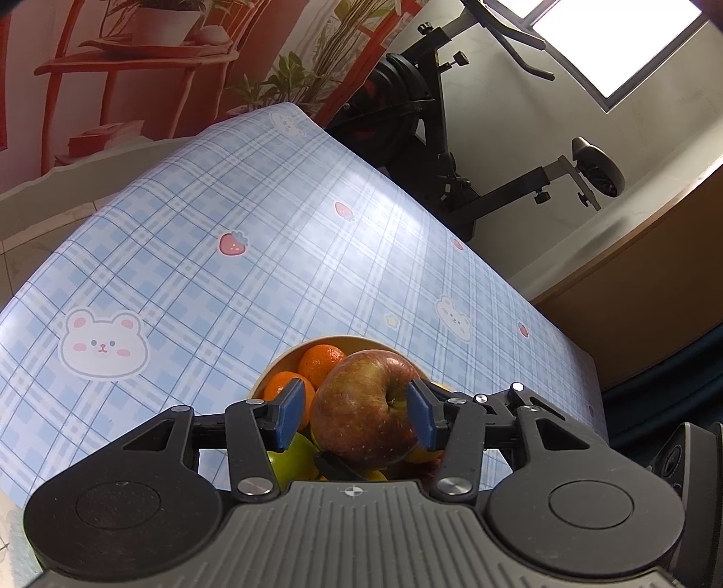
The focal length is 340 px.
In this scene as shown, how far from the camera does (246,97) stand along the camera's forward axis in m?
0.72

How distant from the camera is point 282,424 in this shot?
10.0 centimetres

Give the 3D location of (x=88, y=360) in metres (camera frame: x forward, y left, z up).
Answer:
(0.168, 0.172, -0.034)

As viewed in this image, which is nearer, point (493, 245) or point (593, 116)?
point (593, 116)

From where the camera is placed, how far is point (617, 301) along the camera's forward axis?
1.993ft

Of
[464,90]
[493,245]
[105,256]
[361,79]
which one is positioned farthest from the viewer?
[493,245]

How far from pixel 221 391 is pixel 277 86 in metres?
0.85

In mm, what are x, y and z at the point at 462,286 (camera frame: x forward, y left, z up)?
(459, -153, 29)

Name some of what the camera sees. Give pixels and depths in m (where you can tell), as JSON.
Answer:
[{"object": "table", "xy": [226, 280], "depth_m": 0.258}, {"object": "bright window", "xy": [618, 41]}, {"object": "exercise bike", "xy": [433, 135], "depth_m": 0.994}, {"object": "blue plaid cloth", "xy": [235, 189], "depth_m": 0.311}, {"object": "bowl", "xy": [289, 357], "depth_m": 0.227}]

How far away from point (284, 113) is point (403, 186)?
0.78 metres

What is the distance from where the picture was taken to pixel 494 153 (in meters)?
1.15

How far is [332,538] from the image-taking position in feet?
0.15

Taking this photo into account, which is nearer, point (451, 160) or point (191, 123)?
point (191, 123)

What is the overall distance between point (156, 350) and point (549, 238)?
1357 mm

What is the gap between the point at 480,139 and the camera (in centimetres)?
115.7

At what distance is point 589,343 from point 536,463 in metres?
0.83

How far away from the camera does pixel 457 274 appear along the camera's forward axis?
0.47m

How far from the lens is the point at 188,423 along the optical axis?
8.2cm
